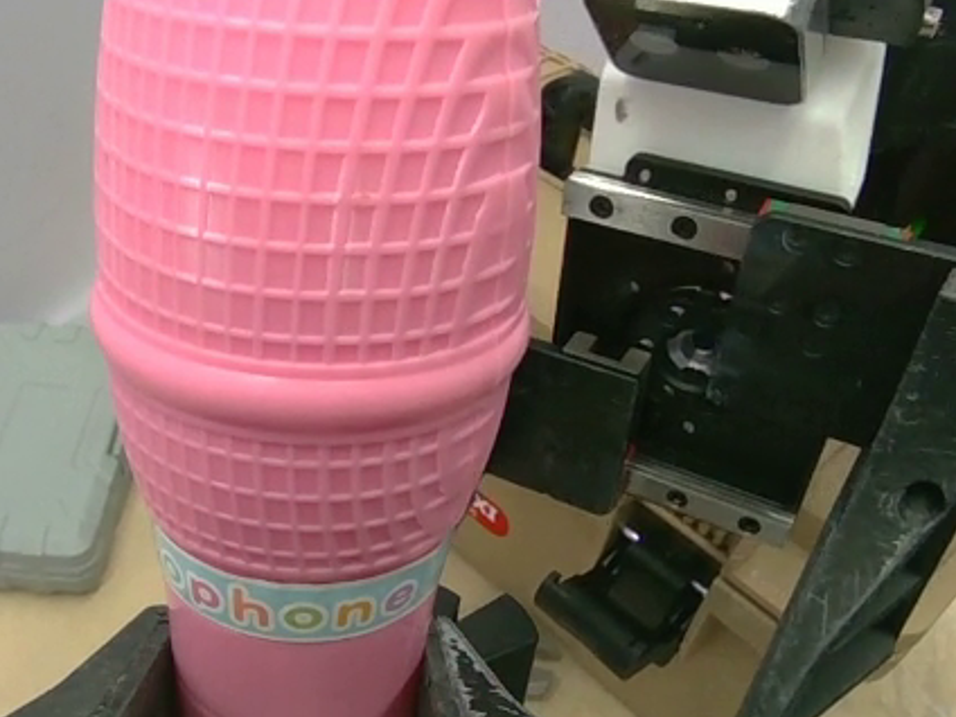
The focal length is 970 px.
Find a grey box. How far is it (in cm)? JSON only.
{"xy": [14, 458], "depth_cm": 58.9}
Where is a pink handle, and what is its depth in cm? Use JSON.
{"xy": [307, 427], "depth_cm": 8.8}
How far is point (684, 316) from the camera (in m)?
0.243
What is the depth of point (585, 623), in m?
0.398
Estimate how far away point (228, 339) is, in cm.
8.5
